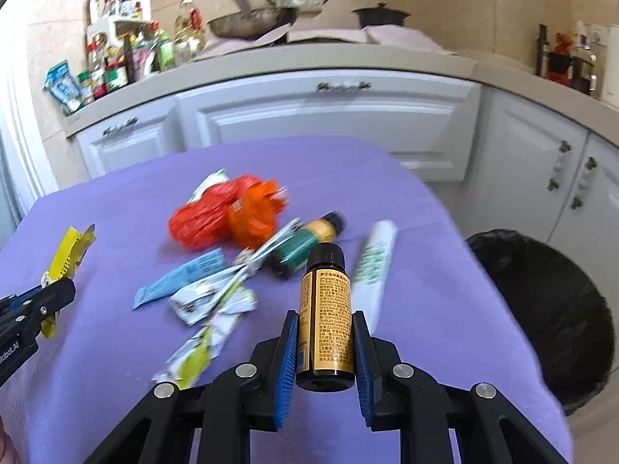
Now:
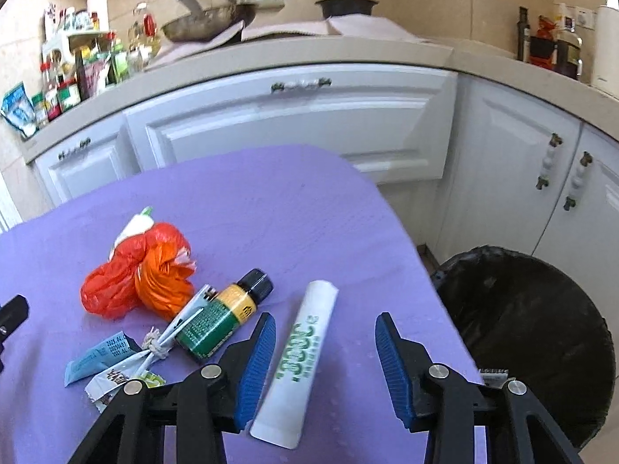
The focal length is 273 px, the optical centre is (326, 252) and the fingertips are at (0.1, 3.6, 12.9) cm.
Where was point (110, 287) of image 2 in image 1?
[200, 219]
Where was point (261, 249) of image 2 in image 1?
[327, 204]
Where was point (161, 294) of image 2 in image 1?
[256, 222]
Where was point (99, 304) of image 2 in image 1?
[188, 233]
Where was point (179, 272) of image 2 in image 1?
[275, 206]
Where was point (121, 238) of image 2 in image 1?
[206, 186]
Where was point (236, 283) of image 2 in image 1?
[320, 219]
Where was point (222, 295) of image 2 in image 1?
[309, 226]
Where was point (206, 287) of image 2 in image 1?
[296, 220]
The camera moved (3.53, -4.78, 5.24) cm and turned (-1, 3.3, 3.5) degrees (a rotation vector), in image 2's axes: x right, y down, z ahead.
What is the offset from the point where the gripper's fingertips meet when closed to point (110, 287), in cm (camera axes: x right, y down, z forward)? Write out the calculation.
Match in image 1: (200, 219)
Lens distortion: too large to triangulate
Depth: about 14.1 cm
Right of the camera: about -14.7 cm
Down from the camera: about 2.4 cm
Offset = (right, down, depth) - fingertips = (-14.7, 2.4, 14.1) - (0.1, 3.6, 12.9) = (-14.8, -1.2, 1.2) cm
Is that point where the fingertips would close? no
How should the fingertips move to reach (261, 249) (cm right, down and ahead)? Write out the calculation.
Match in image 1: (327, 204)
Lens distortion: small
Corrected for the turn = (327, 204) rotated by (1, -3.3, -3.5) degrees = (308, 199)
Shift in y = 199 - 249 = -50 px
Pixels from centre = 199 - 252 = -53 px
Depth = (focal length * move down - pixels from centre * move ahead) / shift = (273 * (-4.78) - (-53) * 5.24) / (-50) = (-1304.94 - (-277.72)) / (-50) = -1027.22 / (-50) = 20.5 cm
Right of the camera = (x - centre x) * depth / focal length = (261 - 326) * 20.5 / 273 = -4.9 cm
Down from the camera = (y - centre y) * depth / focal length = (249 - 252) * 20.5 / 273 = -0.2 cm
Offset = (right, down, depth) - fingertips = (-4.9, -0.2, 20.5) - (0.1, 3.6, 12.9) = (-5.0, -3.8, 7.6) cm
Is that point where the fingertips would close? no
